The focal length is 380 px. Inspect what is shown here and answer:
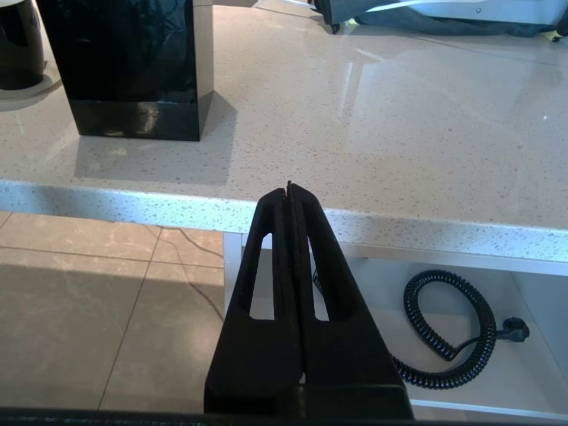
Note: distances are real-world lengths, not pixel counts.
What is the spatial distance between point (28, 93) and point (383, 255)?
43.6cm

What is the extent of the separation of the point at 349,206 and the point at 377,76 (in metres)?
0.257

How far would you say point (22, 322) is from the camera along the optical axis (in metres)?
1.011

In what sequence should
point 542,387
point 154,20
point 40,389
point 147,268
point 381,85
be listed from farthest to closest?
point 147,268 → point 40,389 → point 542,387 → point 381,85 → point 154,20

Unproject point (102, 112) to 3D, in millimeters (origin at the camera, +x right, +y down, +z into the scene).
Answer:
(-172, -95, 348)

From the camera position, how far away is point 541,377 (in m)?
0.567

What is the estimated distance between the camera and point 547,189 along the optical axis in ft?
1.133

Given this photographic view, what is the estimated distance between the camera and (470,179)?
0.348 metres

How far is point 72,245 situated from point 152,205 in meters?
1.070

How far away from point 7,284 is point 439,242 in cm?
124.5

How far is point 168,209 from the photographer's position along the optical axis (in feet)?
1.009

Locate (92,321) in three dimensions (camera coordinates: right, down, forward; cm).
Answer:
(-53.7, 30.5, 102.7)

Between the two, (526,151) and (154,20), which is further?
(526,151)

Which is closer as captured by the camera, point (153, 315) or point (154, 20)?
point (154, 20)

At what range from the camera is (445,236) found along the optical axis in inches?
12.52

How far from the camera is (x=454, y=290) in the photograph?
63.0cm

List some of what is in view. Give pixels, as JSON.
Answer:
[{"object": "coiled cable", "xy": [444, 336]}]

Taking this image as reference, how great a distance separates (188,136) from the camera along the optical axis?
365 millimetres
